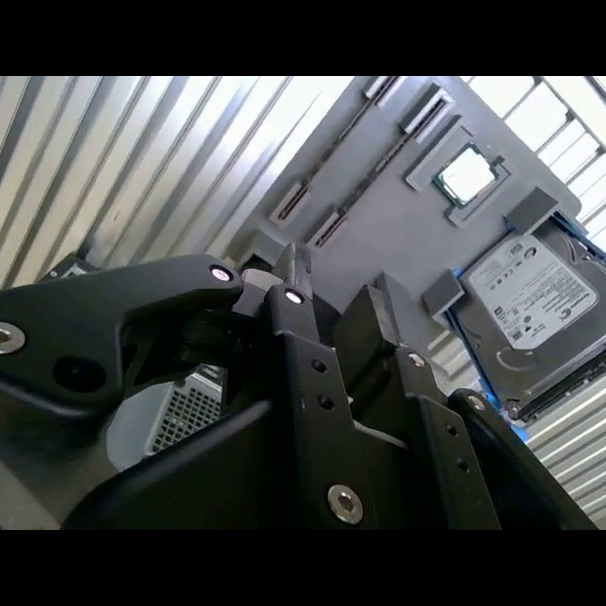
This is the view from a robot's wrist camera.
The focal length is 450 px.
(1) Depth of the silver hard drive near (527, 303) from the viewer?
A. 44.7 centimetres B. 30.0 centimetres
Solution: B. 30.0 centimetres
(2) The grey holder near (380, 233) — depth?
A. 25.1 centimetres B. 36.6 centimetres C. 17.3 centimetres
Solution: B. 36.6 centimetres
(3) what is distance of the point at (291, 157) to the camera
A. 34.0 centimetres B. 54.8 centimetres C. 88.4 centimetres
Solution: A. 34.0 centimetres
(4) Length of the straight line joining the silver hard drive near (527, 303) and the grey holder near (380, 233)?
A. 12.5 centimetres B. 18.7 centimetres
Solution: A. 12.5 centimetres
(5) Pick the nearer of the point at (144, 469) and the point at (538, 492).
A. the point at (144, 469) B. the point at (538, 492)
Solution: A. the point at (144, 469)
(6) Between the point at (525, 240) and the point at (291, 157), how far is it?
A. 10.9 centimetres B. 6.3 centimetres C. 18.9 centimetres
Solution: C. 18.9 centimetres
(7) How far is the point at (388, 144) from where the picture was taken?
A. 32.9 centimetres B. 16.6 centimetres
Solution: A. 32.9 centimetres
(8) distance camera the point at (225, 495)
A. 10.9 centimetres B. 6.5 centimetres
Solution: B. 6.5 centimetres
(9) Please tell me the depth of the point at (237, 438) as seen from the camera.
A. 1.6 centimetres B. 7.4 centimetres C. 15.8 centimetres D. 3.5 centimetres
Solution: B. 7.4 centimetres
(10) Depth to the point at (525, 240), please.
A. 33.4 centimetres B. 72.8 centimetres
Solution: A. 33.4 centimetres
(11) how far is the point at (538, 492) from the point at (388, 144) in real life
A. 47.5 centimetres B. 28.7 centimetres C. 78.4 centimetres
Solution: B. 28.7 centimetres
